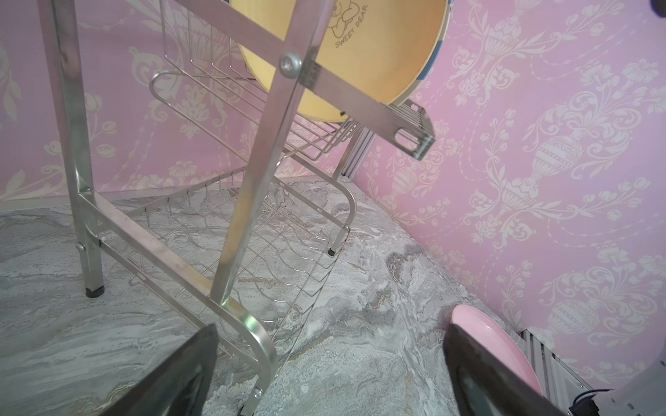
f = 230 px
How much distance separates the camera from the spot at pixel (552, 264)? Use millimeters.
I'd say 618 mm.
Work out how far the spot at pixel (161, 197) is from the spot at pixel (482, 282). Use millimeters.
roughly 871 mm
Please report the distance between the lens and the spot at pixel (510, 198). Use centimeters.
Estimated at 66 cm.
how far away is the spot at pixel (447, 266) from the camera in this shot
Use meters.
0.78 m, roughly.
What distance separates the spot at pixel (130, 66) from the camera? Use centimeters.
The spot at pixel (130, 66) sits about 33 cm away.
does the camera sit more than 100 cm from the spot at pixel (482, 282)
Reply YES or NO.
NO
